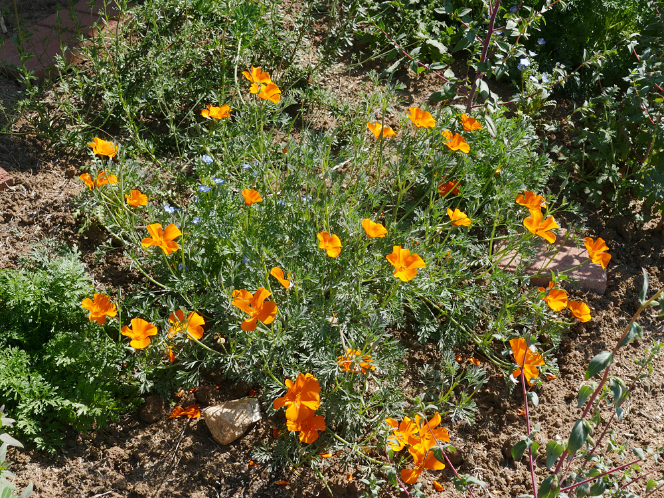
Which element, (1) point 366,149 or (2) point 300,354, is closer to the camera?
(2) point 300,354

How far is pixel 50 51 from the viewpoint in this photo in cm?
305

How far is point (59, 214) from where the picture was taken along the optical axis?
2.53 meters

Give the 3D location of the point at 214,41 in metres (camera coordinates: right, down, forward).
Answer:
(-0.63, -1.11, 2.94)

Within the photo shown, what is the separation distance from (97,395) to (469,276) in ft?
5.00

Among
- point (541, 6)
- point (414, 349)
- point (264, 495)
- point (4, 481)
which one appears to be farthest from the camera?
point (541, 6)

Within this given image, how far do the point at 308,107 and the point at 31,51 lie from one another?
1.55 meters

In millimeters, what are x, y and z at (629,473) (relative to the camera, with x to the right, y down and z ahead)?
(934, 705, 1732)

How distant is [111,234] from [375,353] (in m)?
1.33

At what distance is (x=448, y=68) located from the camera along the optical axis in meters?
3.24

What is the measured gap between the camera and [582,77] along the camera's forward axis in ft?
11.0

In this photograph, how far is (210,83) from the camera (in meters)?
2.92

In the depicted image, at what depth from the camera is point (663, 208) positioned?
2.77 metres

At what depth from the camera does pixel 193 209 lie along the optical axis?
2.32 meters

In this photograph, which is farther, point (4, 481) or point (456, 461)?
point (456, 461)

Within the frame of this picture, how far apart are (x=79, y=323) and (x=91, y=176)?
32.9 inches

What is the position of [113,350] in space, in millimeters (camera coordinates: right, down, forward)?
(-799, 373, 2023)

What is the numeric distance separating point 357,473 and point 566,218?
179cm

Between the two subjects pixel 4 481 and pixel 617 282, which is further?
pixel 617 282

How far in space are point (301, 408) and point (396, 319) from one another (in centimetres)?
59

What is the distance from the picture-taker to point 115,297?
2309mm

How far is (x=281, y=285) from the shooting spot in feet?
7.03

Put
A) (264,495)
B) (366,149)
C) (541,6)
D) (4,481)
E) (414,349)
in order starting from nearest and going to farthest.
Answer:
(4,481) < (264,495) < (414,349) < (366,149) < (541,6)
